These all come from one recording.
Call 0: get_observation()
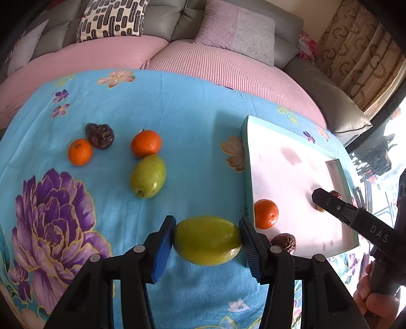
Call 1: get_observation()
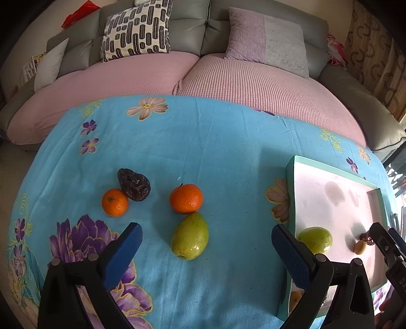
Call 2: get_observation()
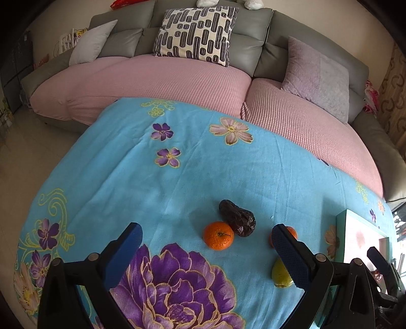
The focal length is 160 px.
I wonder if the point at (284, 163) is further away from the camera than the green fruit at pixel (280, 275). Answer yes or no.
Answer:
Yes
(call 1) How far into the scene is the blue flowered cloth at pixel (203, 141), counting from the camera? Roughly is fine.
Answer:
0.25 meters
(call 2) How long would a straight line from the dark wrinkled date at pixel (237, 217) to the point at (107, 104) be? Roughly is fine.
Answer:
0.53 meters
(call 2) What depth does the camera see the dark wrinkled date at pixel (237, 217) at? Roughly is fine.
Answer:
0.18 meters
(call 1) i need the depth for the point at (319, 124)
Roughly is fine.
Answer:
0.35 meters
